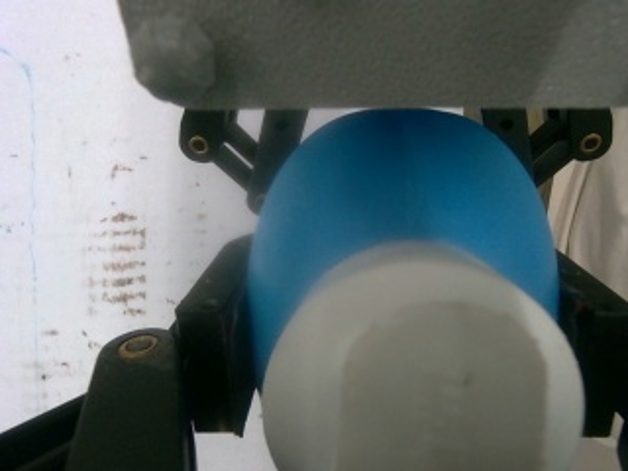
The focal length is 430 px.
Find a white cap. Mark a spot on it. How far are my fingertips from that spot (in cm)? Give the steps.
Where the fingertips would meet: at (380, 264), depth ≈ 11.4 cm
White cap: at (422, 375), depth ≈ 5.6 cm
Ahead = object depth - fingertip depth = 5.6 - 11.4 = -5.8 cm
Right of the fingertips ≈ 0.1 cm
Down from the fingertips ≈ 1.1 cm
Distance = √(ahead² + right² + down²) = √((-5.8)² + 0.1² + 1.1²) = 5.9 cm
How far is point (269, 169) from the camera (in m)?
0.147
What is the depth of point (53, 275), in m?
0.294
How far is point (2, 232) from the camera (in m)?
0.292
